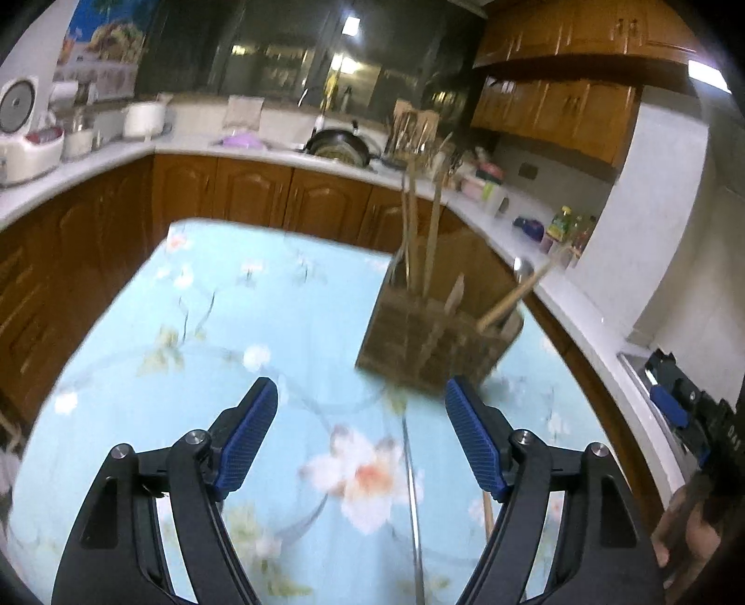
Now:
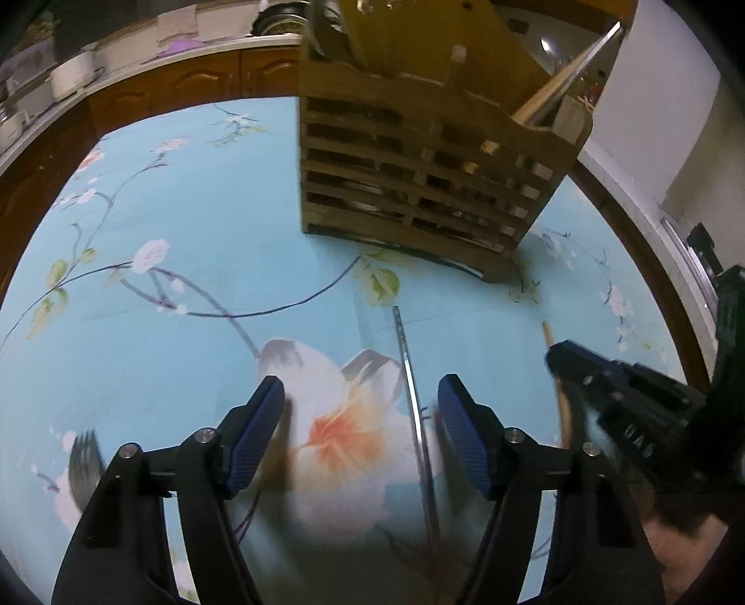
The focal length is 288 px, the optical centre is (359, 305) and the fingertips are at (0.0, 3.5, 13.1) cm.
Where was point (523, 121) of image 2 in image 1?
[486, 324]
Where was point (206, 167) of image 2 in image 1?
[288, 301]
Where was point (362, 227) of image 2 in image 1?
[391, 371]
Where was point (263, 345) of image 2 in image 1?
[333, 426]
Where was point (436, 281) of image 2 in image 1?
[427, 407]
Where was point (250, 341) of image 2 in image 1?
[326, 423]
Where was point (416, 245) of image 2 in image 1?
[418, 385]
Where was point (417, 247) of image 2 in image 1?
[418, 386]
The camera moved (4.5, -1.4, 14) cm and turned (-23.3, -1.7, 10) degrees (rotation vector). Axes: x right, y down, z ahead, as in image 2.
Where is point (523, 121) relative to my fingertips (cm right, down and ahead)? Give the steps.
In image 1: (486, 324)
Lens distortion: too large to triangulate
Depth ≈ 12.1 cm
Right of the camera ≈ 9.5 cm
Down from the camera ≈ -10.7 cm
From the fingertips = (right, down, depth) − fingertips = (9.5, -10.7, 12.1) − (0.0, 3.5, 13.1) = (9.5, -14.2, -1.0) cm
Between the fingers? no
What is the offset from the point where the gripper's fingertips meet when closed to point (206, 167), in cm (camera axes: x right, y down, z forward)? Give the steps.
In image 1: (288, 301)
Lens distortion: too large to triangulate
Depth ≈ 22.3 cm
Right of the camera ≈ -14.5 cm
Down from the camera ≈ -13.1 cm
From the fingertips = (right, down, depth) − fingertips = (-14.5, -13.1, 22.3) − (0.0, 3.5, 13.1) = (-14.5, -16.6, 9.2) cm
Between the fingers? no
